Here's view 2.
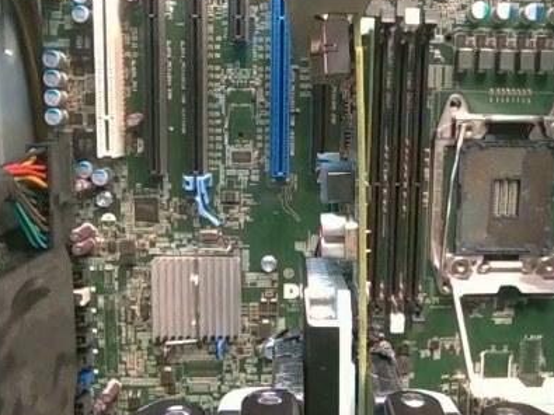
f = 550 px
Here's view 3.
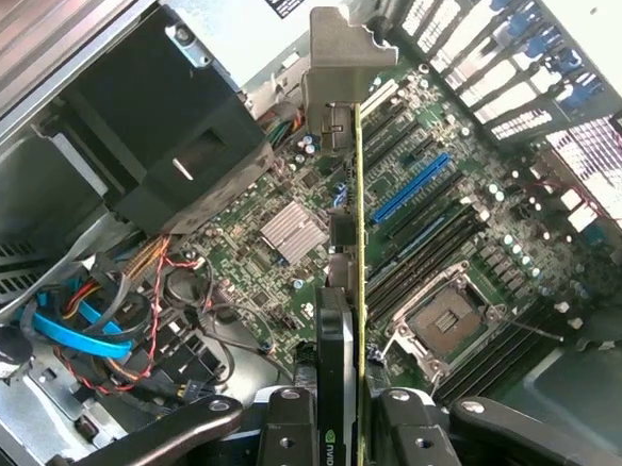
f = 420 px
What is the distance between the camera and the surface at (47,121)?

9.6 inches

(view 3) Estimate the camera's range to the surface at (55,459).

9.9 inches

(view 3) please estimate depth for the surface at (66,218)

14.7 inches

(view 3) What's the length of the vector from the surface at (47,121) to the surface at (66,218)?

6.0 inches

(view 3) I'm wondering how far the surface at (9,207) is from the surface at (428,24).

13.9 inches

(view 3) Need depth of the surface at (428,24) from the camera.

13.2 inches

